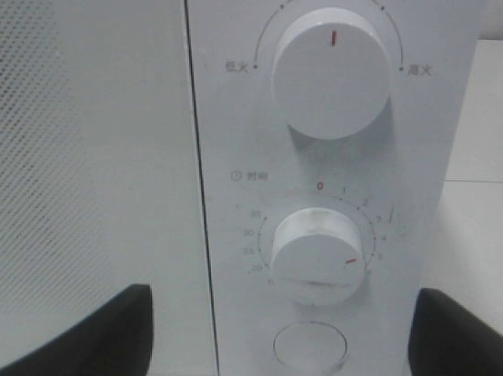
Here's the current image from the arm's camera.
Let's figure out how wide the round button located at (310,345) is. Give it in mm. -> About 36 millimeters.
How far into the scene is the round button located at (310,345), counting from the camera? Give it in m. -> It's roughly 0.219 meters from the lens.
